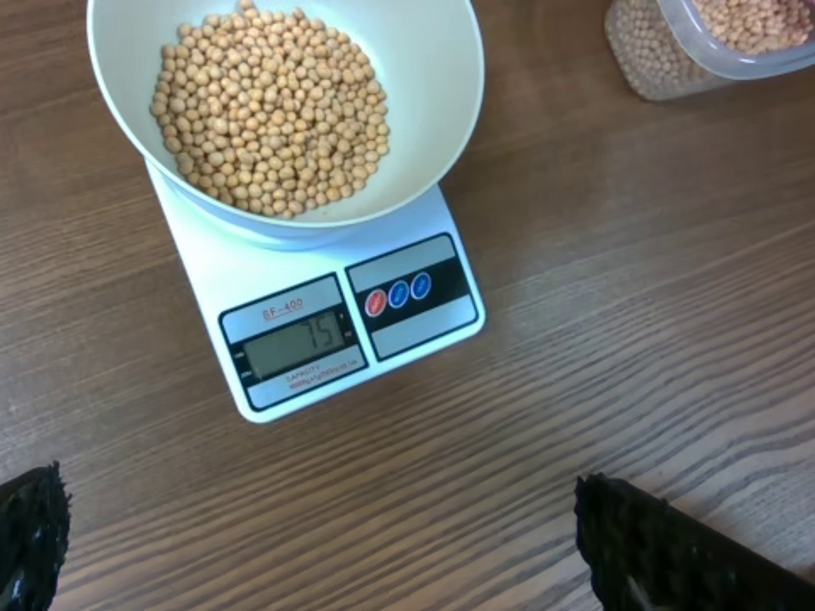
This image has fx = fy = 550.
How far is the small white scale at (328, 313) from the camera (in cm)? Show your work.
Real span ≈ 14.9 cm
Opposite edges: (197, 298), (446, 207)
Apparent span = sqrt((446 - 197)^2 + (298 - 207)^2) = 265 px
Depth = focal length * real span / apparent span = 550 * 14.9 / 265 = 30.9 cm
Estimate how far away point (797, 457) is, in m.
0.369
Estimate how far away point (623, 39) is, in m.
0.375
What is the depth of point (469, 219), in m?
0.347
